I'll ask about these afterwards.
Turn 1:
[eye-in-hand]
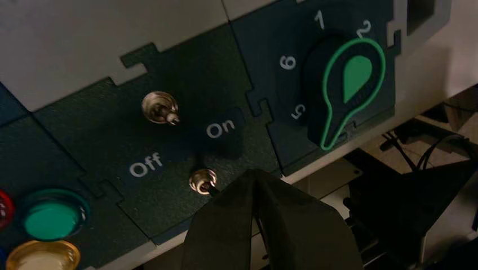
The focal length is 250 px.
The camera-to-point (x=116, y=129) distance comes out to 123 millimeters.
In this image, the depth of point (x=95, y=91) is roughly 112 millimeters.
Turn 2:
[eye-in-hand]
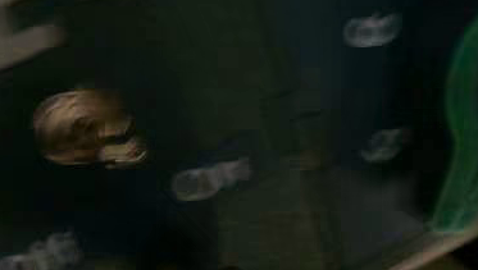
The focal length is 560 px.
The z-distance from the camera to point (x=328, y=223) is 160 millimeters.
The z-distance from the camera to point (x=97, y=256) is 133 millimeters.
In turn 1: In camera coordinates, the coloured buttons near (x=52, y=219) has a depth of 123 millimeters.
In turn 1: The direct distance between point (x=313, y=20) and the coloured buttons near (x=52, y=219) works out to 173 millimeters.
